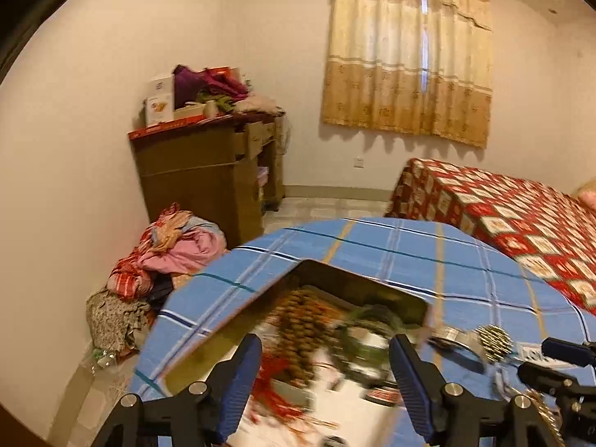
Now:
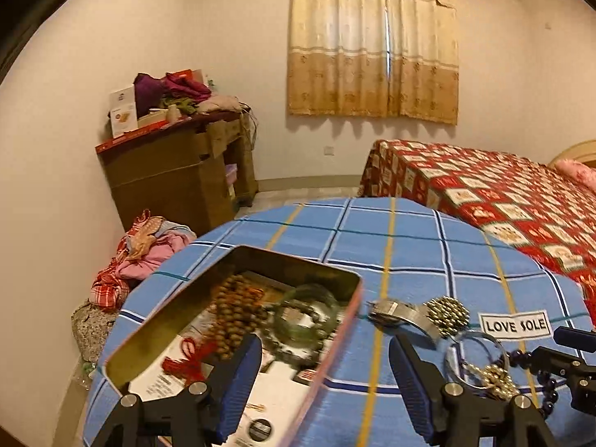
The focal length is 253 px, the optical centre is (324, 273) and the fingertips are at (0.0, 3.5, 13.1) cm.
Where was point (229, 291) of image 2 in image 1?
[298, 305]
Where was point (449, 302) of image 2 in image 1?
[495, 331]
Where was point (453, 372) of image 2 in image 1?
[500, 394]
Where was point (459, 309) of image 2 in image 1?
[504, 337]
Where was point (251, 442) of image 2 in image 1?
out of view
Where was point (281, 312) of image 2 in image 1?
[348, 330]
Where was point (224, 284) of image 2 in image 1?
[291, 298]
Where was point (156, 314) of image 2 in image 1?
[225, 324]
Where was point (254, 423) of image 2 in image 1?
[327, 441]
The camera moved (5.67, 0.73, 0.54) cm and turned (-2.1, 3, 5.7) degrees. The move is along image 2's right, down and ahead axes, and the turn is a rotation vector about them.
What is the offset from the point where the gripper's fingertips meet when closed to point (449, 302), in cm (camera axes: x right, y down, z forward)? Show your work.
Same point in image 1: (495, 331)
Lens distortion: too large to triangulate
Depth ≈ 24.2 cm
Right of the camera ≈ 13.1 cm
Down from the camera ≈ 3.0 cm
From the fingertips = (right, down, depth) - fingertips = (13.1, 3.0, 24.2) - (0.0, 3.5, 13.1) = (13.1, -0.5, 11.1) cm
Between the fingers? no
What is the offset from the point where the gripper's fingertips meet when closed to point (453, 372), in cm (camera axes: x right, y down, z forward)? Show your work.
Same point in image 1: (500, 394)
Lens distortion: too large to triangulate
Depth ≈ 18.7 cm
Right of the camera ≈ 11.1 cm
Down from the camera ≈ 8.5 cm
From the fingertips = (right, down, depth) - fingertips = (11.1, 8.5, 18.7) - (0.0, 3.5, 13.1) = (11.1, 5.0, 5.6) cm
Between the fingers? no
